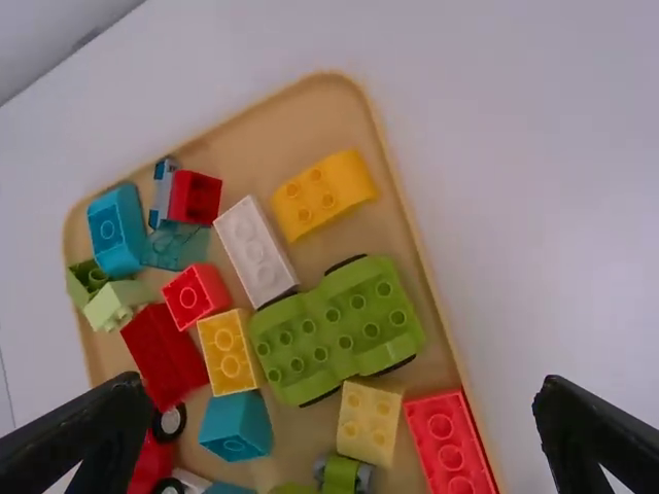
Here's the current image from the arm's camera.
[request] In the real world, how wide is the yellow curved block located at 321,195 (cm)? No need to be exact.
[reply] I'd estimate 3 centimeters.
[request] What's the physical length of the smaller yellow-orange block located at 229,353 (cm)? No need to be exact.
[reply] I'd say 5 centimeters.
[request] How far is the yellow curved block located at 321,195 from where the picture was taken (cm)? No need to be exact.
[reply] 22 centimeters from the camera.
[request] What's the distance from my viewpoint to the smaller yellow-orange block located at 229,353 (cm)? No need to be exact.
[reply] I'd estimate 24 centimeters.
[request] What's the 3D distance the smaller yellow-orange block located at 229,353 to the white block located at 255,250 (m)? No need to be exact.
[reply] They're about 0.06 meters apart.
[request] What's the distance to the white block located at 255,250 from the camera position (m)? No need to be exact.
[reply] It's about 0.25 meters away.
